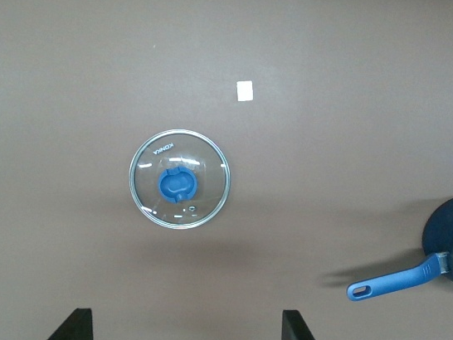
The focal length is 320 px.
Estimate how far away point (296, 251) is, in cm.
57.7
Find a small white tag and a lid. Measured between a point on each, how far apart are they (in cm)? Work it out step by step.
Small white tag: pixel (245, 92), depth ≈ 52.8 cm
Lid: pixel (181, 179), depth ≈ 50.3 cm
Offset across the image ≈ 17.7 cm
Depth offset = 52.8 - 50.3 = 2.5 cm
Total distance = √(offset across the image² + depth offset²) = √(17.7² + 2.5²) = 17.9 cm
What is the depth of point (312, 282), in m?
0.588
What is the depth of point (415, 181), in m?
0.554
